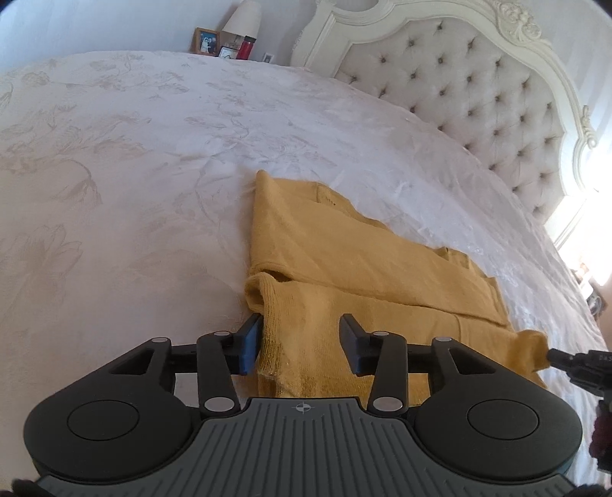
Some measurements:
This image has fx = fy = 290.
What's the depth of the tufted headboard at pixel (478,96) in this frame, in millimeters? Answer: 920 millimeters
What's the distance to the lamp at pixel (244,17) from the camera position, in millimeters? Answer: 1050 millimeters
So how far away from us is the white floral bedspread at pixel (114,153) in this picture, in millimeters? Answer: 231 millimeters
How far does the mustard-yellow knitted garment at pixel (345,260) lie from the point of view of this shot, in millimeters? Answer: 261 millimeters
Say which is more distant from the camera: the surface at (493,137) or the surface at (139,145). Answer: the surface at (493,137)
Find the distance between the surface at (190,158) and the camera. Use millimeters. Answer: 280 millimeters
What is the distance between the camera and the surface at (345,34), in millimeters? Answer: 1043 millimeters
Is the surface at (402,91) less than 400 millimeters away from where the picture was taken? (Y/N) Answer: N
